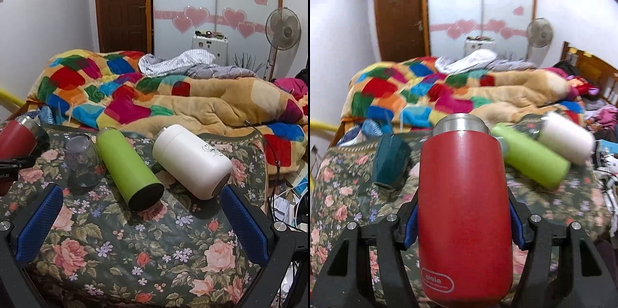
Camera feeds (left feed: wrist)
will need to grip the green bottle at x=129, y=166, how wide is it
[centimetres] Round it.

Around 6 centimetres, I'd say.

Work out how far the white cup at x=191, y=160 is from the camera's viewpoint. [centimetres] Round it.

Looks like 29 centimetres.

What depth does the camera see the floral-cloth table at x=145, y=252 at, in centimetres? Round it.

That's 25 centimetres.

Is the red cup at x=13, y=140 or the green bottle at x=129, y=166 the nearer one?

The red cup, I think.

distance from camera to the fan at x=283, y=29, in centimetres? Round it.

Roughly 112 centimetres.

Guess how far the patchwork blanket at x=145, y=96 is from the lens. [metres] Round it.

I'd say 0.80 metres.

